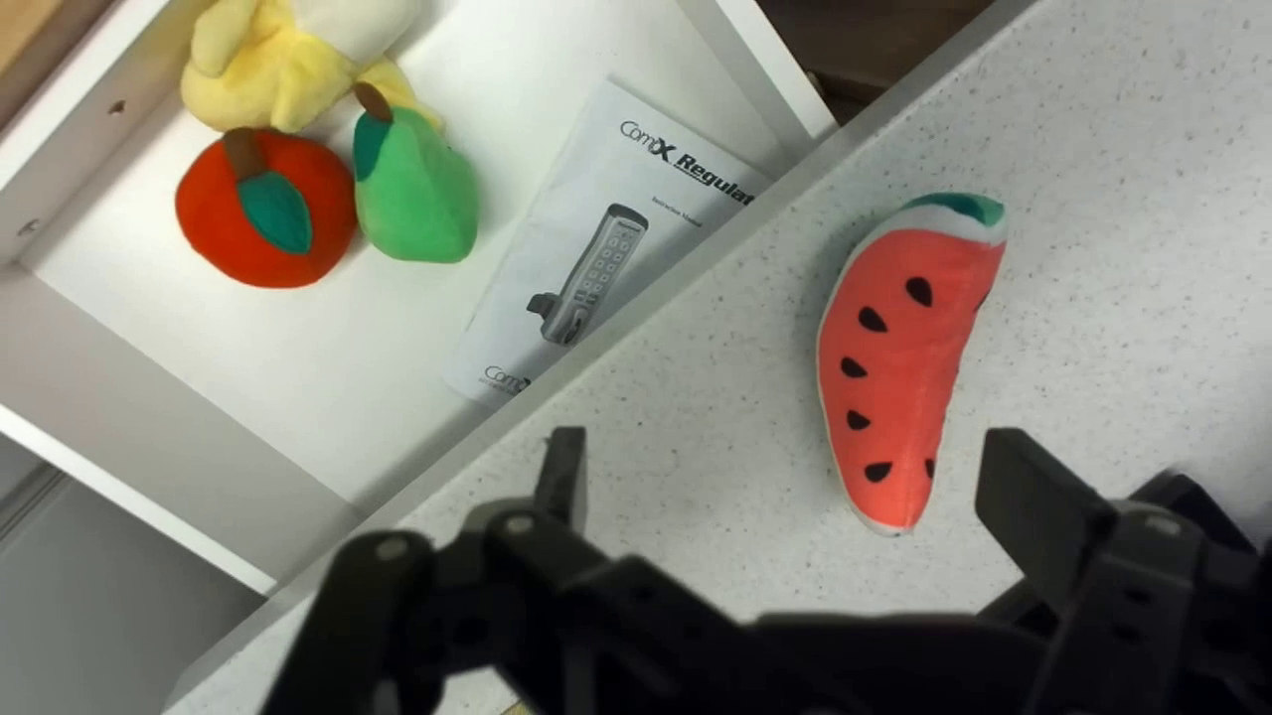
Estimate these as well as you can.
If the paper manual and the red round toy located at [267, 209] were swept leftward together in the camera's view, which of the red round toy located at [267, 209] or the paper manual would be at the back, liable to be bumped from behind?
the paper manual

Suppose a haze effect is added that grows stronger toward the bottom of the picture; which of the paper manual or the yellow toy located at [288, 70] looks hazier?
the paper manual

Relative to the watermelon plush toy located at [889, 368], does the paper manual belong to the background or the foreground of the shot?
the background

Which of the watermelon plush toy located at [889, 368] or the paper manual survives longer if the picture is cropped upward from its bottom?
the paper manual

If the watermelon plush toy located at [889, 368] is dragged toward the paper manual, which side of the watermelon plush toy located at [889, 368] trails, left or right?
right

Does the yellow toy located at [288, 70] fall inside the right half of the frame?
no

